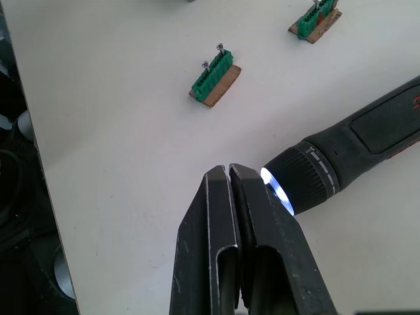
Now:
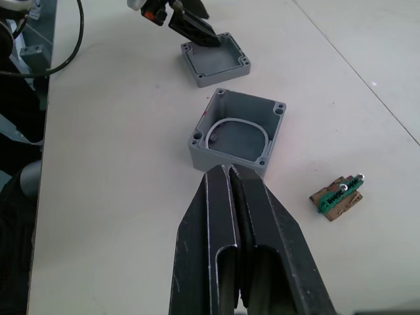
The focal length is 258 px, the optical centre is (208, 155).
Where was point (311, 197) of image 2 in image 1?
[289, 29]
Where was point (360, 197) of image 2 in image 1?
[339, 13]
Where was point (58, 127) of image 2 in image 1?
[28, 48]
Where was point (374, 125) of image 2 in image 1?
out of view
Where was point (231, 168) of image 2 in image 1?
on the gripper
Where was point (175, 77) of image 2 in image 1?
out of view
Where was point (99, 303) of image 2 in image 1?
[110, 170]
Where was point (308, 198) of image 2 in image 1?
[286, 30]
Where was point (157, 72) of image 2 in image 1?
out of view
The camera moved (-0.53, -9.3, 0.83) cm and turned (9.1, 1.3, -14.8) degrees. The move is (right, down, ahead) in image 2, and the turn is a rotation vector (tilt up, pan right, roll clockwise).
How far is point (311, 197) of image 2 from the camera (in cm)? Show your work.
Same point in image 1: (289, 29)
Lens distortion: small
Without the rotation = (289, 29) rotated by (-9.1, -1.3, 14.8) degrees = (301, 99)
Disparity in y = 99 - 197 = -98 px
Pixels from centre = 99 - 155 = -56 px
Depth = (focal length × move down - pixels from centre × move ahead) / disparity = (258 × (-9.3) - (-56) × 0.83) / (-98) = (-2399.4 - (-46.48)) / (-98) = -2352.92 / (-98) = 24.0 cm
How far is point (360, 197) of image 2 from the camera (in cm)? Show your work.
Same point in image 1: (339, 13)
Lens distortion: small
Without the rotation = (339, 13) rotated by (-9.1, -1.3, 14.8) degrees = (349, 97)
Disparity in y = 97 - 197 = -100 px
Pixels from centre = 97 - 155 = -58 px
Depth = (focal length × move down - pixels from centre × move ahead) / disparity = (258 × (-9.3) - (-58) × 0.83) / (-100) = (-2399.4 - (-48.14)) / (-100) = -2351.26 / (-100) = 23.5 cm
